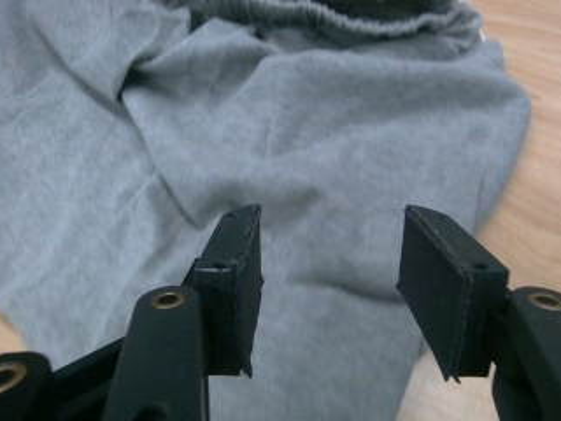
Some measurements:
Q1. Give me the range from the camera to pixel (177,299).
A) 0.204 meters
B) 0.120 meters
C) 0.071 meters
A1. C

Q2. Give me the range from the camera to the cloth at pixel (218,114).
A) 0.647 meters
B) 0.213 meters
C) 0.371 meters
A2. B

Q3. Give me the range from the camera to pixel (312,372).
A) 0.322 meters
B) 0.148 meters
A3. B

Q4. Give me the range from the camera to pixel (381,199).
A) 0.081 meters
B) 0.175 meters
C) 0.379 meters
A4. B

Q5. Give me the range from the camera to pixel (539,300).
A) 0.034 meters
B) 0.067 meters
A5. B

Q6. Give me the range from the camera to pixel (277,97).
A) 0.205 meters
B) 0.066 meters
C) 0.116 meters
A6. A

